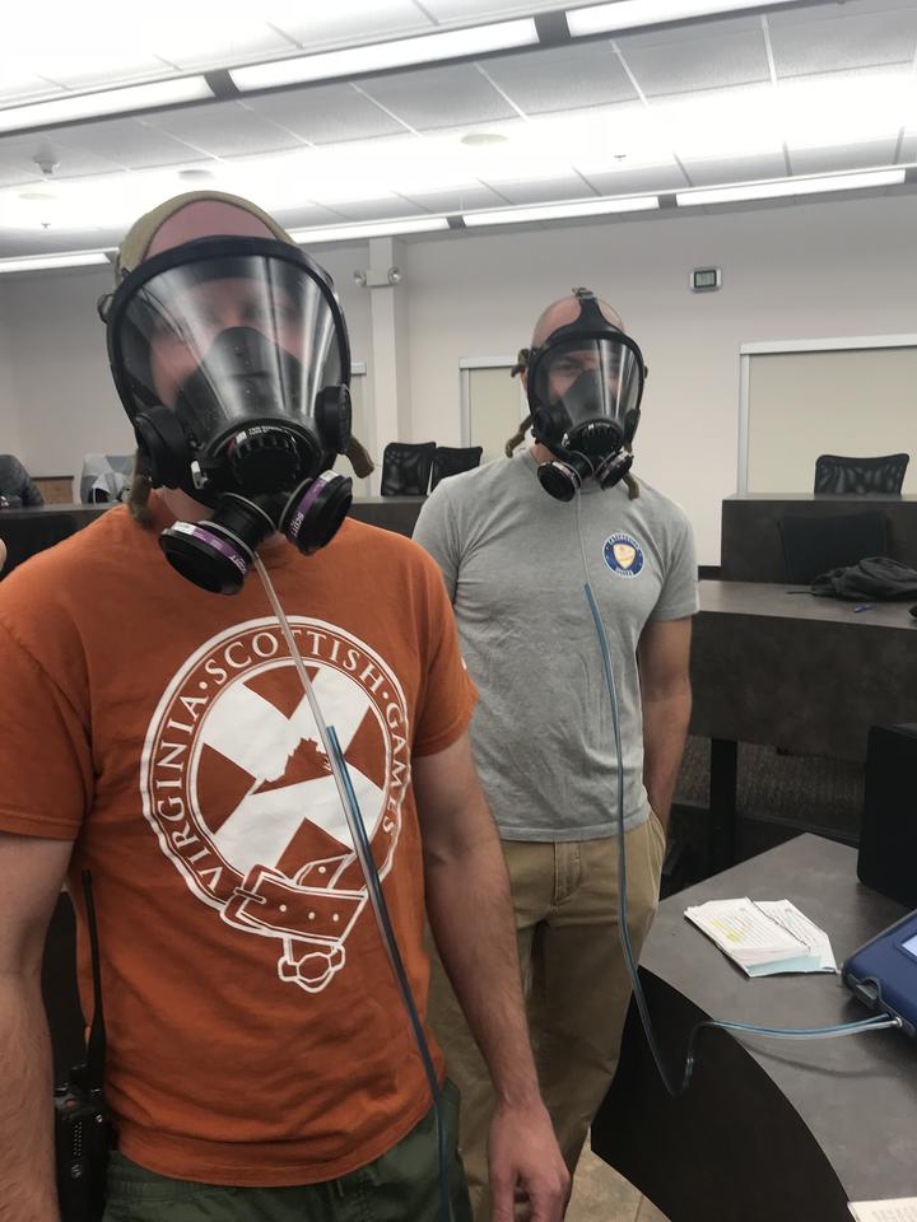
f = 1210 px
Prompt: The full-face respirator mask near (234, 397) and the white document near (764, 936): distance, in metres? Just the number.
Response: 0.97

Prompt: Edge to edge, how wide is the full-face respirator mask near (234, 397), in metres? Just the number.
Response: 0.19

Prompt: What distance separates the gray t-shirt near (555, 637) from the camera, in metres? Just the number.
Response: 1.62

